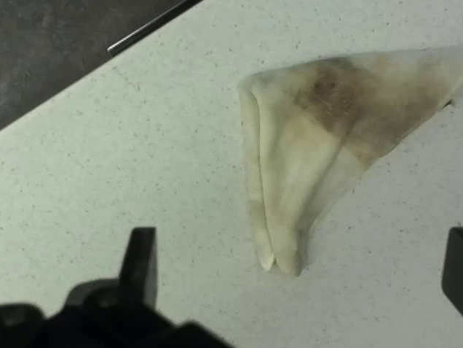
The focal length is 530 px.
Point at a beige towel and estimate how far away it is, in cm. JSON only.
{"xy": [324, 117], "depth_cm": 45.9}
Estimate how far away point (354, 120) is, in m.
0.47
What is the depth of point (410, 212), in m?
0.51
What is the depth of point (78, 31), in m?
1.34
